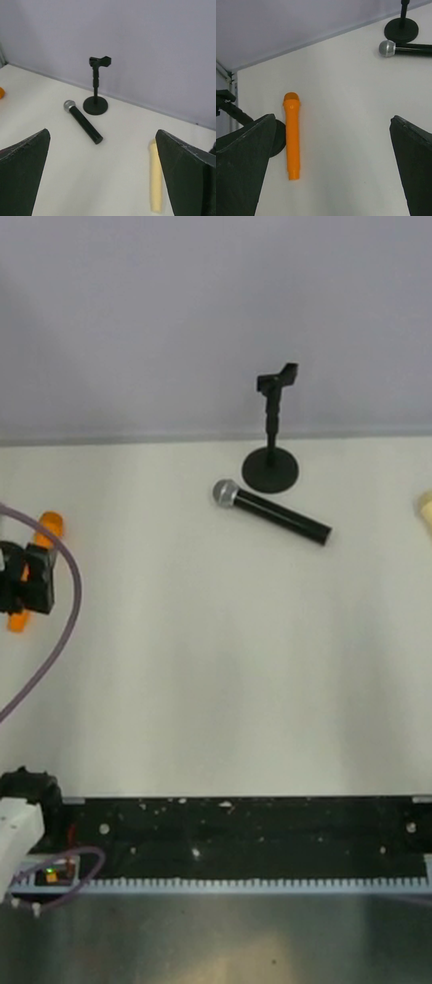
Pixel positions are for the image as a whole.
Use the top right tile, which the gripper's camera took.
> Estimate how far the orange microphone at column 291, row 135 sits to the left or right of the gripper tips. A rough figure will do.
left by 4 inches
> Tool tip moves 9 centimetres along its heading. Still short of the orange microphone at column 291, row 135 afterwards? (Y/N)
Y
